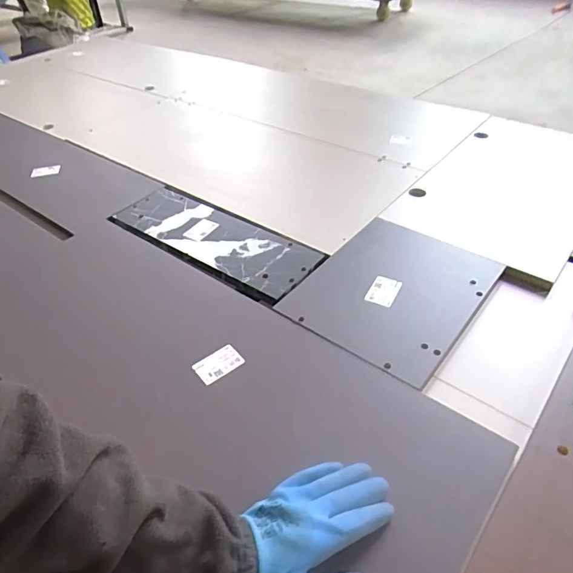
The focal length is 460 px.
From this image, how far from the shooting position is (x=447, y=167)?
3.338 ft

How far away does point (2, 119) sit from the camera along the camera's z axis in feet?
4.48

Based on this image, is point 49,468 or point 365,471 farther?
point 365,471

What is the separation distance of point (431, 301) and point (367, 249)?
0.504 ft

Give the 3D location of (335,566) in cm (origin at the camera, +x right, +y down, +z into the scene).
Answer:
(4.4, 25.1, 41.2)

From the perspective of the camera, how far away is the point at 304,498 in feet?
1.43

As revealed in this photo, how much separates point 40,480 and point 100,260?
600 millimetres

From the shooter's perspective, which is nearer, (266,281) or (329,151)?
(266,281)

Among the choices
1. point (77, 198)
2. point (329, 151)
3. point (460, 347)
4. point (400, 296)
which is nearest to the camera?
point (460, 347)

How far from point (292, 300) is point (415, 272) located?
21.1 centimetres

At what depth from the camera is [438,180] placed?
3.204 feet

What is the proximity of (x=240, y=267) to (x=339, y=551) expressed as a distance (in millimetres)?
461

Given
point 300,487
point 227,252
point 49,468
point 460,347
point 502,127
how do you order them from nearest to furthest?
point 49,468
point 300,487
point 460,347
point 227,252
point 502,127

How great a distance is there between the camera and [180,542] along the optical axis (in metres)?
0.36

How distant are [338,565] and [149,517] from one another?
0.18 m

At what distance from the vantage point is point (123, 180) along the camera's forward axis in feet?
3.37

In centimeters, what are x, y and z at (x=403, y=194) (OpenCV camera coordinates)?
(23.7, -18.8, 93.3)

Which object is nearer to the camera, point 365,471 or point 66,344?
point 365,471

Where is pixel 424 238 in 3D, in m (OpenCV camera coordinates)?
(0.249, -0.086, 0.830)

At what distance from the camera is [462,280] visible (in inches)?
28.52

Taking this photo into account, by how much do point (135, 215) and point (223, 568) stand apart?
0.69m

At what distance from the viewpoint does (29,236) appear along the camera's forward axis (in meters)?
0.87

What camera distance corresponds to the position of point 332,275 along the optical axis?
745 millimetres
